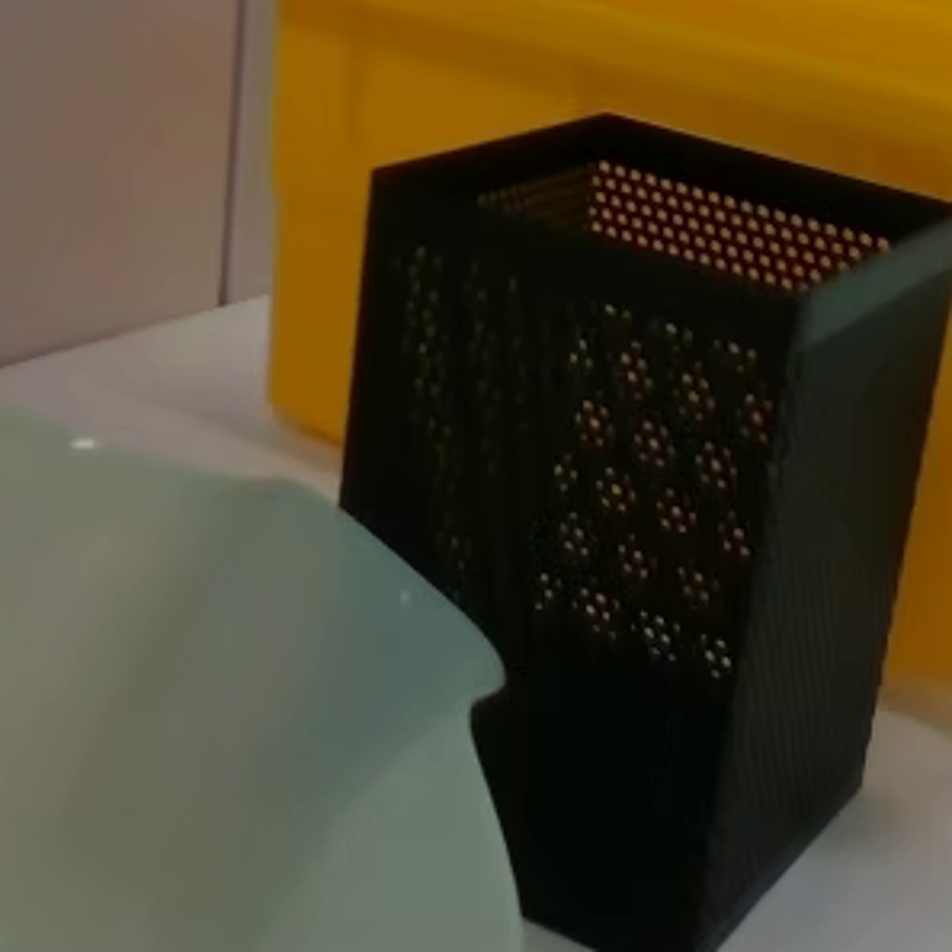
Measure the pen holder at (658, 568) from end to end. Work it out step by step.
Real span ≈ 13.2 cm
Endpoints: (535, 921), (681, 134)
Span in the image = √((681 − 535)² + (921 − 134)²) = 800 px
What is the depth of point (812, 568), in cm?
29.4
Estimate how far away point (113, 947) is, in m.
0.273
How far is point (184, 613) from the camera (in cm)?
29.5
